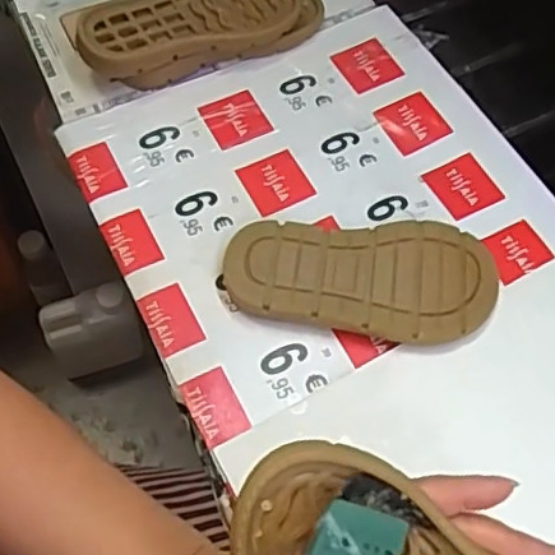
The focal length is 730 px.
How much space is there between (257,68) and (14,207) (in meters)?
0.657

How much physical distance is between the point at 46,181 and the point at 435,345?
0.577 m

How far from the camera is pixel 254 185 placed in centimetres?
46.0

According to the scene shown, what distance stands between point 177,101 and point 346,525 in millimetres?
318

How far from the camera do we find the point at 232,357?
0.404 metres

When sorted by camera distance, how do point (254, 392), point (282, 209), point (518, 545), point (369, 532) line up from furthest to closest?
point (282, 209) > point (254, 392) > point (518, 545) > point (369, 532)

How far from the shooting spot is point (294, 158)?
472 millimetres

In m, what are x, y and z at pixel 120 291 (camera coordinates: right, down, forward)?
(-0.233, 0.018, 1.068)

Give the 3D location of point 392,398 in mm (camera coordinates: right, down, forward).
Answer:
(60, 62, 397)

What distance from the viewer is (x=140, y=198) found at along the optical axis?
0.448 m

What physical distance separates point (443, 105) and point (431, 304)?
15.7 cm

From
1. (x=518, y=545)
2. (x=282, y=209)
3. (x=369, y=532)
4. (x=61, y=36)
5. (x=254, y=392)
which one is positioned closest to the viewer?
(x=369, y=532)

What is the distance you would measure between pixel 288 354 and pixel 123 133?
18.3cm

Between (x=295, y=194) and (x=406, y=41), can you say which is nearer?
(x=295, y=194)

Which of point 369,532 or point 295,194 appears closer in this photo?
point 369,532

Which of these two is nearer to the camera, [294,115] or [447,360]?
[447,360]

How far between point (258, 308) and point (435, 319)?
9.7cm

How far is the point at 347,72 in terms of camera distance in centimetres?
50.5

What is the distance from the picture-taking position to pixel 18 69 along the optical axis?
65.2 cm

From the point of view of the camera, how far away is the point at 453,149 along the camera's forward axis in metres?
0.478

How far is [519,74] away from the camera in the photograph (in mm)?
593

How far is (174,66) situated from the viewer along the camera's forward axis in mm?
478

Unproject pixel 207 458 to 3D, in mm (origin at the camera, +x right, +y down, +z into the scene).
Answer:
(-37, 92, 384)
